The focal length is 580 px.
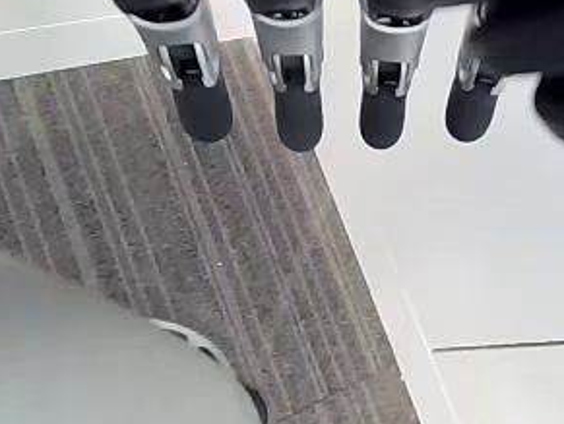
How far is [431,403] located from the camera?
26.29 inches

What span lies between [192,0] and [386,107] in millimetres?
80

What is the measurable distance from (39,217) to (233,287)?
197 mm

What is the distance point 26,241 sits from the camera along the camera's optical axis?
63.3cm

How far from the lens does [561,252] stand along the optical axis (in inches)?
13.70

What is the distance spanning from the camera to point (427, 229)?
528 millimetres

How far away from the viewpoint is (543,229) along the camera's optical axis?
355mm

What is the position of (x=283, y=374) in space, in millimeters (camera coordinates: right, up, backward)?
(6, -170, -654)

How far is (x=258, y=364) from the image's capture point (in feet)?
2.138

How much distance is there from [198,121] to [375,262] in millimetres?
522

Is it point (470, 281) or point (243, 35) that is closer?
point (470, 281)

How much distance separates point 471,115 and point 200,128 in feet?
0.256

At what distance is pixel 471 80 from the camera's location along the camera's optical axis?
0.144 metres

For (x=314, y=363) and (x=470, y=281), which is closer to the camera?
(x=470, y=281)

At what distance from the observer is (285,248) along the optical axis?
0.672 metres

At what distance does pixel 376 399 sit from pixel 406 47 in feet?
1.911

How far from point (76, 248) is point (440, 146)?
15.06 inches

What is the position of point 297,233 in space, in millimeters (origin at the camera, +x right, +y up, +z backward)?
(19, -22, -676)

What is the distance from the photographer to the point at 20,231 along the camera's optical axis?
2.073 feet

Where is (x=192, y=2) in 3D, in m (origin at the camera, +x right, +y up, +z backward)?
(-0.019, 0.047, -0.133)

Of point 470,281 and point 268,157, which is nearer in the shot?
point 470,281
